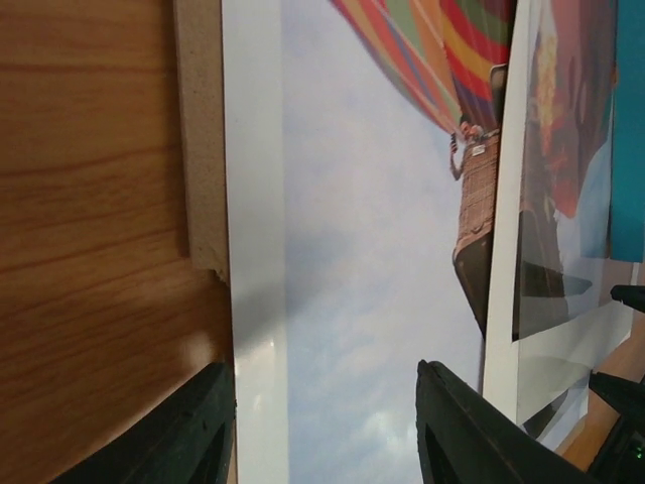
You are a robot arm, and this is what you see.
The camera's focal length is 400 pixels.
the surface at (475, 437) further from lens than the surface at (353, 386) No
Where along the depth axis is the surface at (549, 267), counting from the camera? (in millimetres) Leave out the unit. 235
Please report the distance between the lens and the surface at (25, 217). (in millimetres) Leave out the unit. 77
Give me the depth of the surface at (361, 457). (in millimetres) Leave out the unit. 146
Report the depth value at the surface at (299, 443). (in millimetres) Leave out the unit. 126
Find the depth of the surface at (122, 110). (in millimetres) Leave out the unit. 86
